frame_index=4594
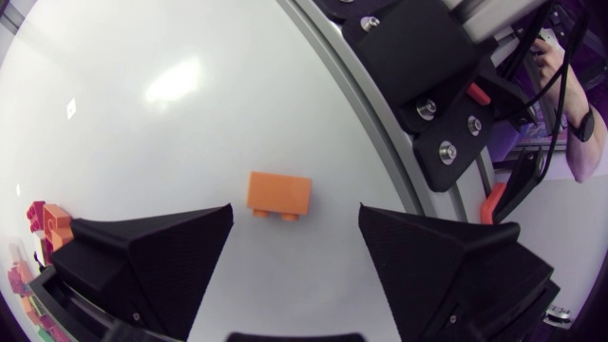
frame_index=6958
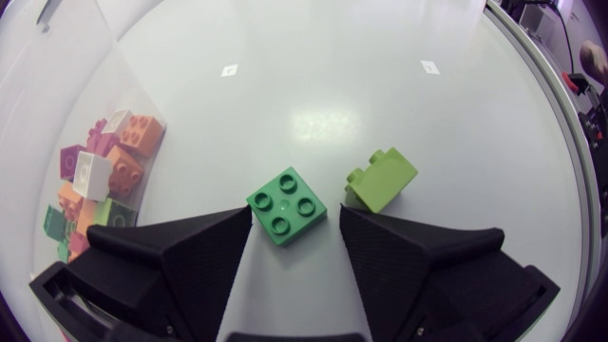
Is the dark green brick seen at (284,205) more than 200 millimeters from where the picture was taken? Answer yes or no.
no
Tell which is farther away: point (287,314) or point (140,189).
point (140,189)
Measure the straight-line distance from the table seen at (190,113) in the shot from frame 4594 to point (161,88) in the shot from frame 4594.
around 35 millimeters
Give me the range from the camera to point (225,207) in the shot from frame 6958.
around 132 millimeters
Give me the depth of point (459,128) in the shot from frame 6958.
around 132 millimeters
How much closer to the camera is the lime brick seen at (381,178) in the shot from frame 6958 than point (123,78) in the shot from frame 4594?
39 millimeters
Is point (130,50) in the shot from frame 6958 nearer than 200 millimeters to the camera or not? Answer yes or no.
no
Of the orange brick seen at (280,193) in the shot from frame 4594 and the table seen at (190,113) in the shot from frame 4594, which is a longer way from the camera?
the table
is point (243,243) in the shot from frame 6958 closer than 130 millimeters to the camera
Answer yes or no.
yes
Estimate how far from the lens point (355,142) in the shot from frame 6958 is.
around 140 millimeters
